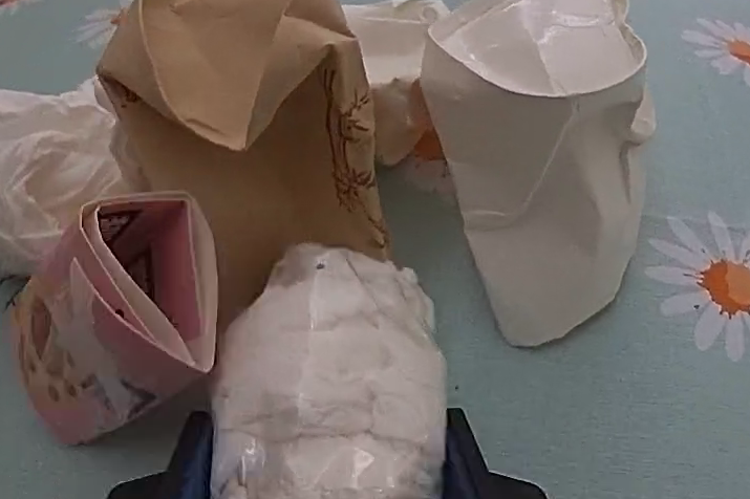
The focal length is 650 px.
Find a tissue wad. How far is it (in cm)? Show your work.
Position in the image: (330, 411)
Edge pixels: (212, 465), (441, 465)
Size in the image = 441 - 212 = 229 px
Physical size ≈ 3.9 cm
Distance from the camera = focal length × physical size / size in the image = 650 × 3.9 / 229 = 11.1 cm
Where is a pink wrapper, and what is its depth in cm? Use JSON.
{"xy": [121, 316], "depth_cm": 11.3}
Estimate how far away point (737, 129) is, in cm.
19.7
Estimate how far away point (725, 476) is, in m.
0.121
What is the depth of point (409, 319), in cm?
12.2
